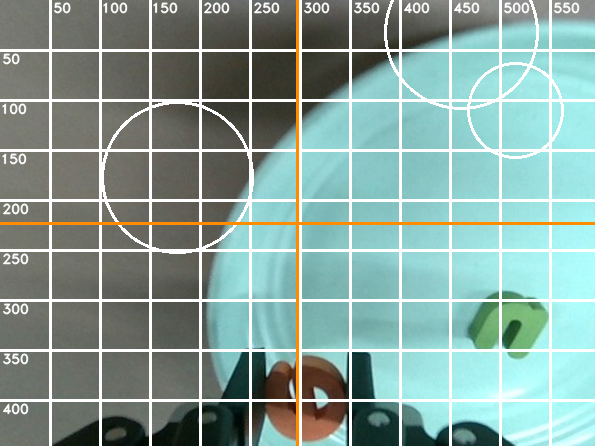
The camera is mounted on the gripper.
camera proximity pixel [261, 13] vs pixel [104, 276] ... pixel [261, 13]
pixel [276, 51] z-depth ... 6.1 inches
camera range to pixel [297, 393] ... 5.8 inches
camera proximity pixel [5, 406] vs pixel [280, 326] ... pixel [280, 326]
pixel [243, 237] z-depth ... 6.2 inches
